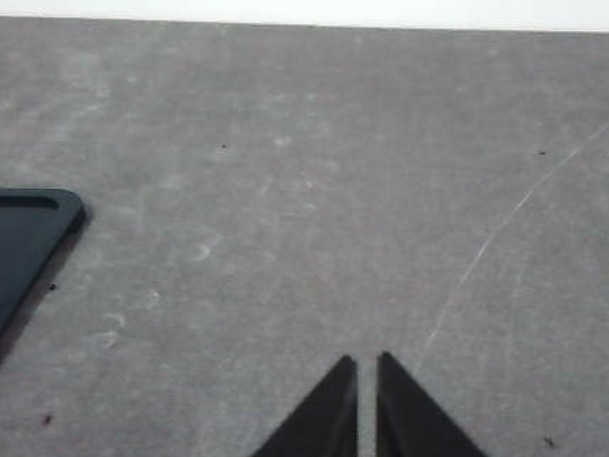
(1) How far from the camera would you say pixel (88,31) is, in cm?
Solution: 66.7 centimeters
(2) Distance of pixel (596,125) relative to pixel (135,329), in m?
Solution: 0.375 meters
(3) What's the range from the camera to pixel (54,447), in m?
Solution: 0.253 meters
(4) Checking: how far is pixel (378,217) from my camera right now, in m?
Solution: 0.379 meters
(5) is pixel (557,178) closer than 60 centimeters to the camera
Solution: Yes
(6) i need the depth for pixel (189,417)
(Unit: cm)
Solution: 26.2 centimeters
